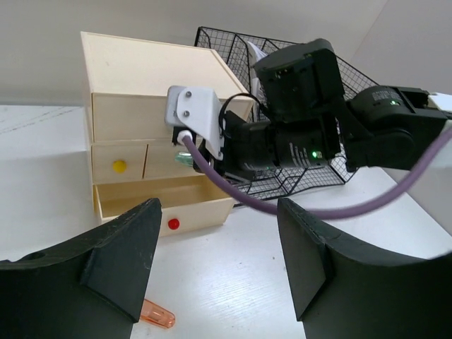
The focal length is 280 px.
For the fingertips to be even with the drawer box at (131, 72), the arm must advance 0.261m.
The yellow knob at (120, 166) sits 0.302m from the gripper's fingertips.
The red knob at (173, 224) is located 0.326m from the end effector's fingertips.
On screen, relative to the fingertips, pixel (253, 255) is lower.
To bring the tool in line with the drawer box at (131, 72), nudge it left.
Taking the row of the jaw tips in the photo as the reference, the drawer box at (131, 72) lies above it.
